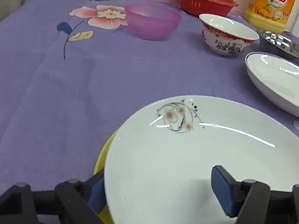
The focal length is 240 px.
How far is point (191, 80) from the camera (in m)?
0.312
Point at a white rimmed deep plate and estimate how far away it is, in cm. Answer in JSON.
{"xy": [292, 85], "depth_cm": 37.5}
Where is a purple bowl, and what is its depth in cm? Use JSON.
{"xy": [153, 20], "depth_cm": 35.7}
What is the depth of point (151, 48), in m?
0.364
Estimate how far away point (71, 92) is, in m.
0.234
